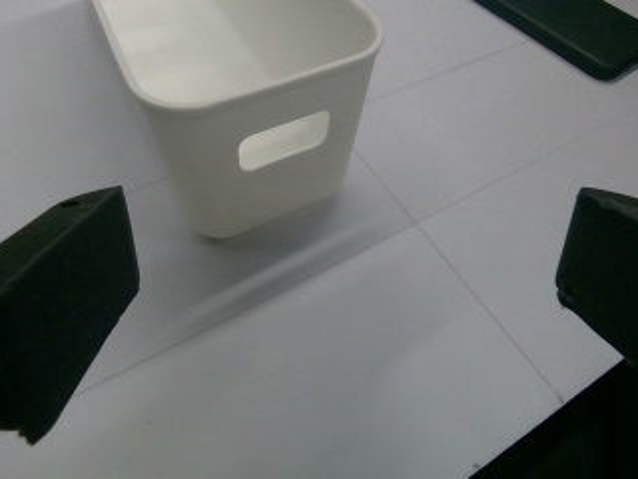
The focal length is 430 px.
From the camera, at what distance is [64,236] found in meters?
0.068

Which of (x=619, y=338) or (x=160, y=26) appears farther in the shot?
(x=160, y=26)

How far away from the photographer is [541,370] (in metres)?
0.194

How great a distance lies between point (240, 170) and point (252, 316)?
0.223 ft

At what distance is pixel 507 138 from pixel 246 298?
0.625 feet

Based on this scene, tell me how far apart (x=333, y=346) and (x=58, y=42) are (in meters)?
0.286

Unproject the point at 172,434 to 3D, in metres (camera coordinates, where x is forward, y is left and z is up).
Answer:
(0.171, 0.058, -0.078)

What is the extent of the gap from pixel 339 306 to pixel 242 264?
0.052 metres

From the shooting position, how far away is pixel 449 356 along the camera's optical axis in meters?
0.195

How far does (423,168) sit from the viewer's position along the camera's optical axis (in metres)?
0.254

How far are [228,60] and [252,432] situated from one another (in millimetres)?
237

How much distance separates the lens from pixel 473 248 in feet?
0.744

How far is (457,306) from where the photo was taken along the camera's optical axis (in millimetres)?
208

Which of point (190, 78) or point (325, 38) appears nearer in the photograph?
point (325, 38)

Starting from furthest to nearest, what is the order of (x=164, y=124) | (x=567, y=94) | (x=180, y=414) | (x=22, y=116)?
(x=567, y=94) > (x=22, y=116) > (x=180, y=414) > (x=164, y=124)

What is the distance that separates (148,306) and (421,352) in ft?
0.417

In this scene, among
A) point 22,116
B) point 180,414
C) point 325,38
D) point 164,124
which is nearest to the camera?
point 164,124

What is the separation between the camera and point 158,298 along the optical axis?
202 mm

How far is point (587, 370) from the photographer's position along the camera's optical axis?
0.640 ft

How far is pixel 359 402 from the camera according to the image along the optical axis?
18.2cm

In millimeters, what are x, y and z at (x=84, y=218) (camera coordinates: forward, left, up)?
(73, 40, 4)

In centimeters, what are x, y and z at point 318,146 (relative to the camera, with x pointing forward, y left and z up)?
(18.8, 0.0, 4.0)

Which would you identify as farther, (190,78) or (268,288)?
(190,78)
